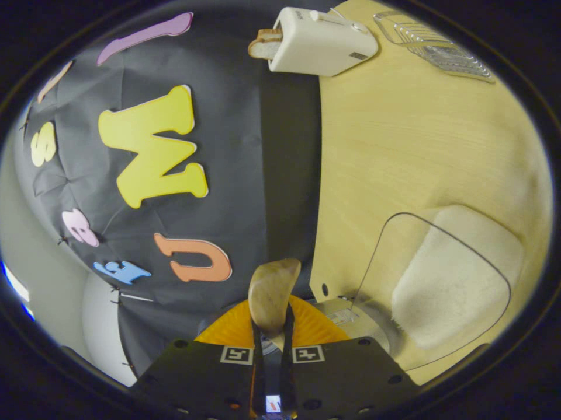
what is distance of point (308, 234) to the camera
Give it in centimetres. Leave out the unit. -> 77.4
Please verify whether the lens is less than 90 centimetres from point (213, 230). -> Yes
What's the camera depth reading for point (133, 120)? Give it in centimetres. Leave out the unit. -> 34.3
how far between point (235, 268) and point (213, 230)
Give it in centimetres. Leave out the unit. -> 25.4
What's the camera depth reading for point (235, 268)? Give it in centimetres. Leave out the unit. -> 78.5
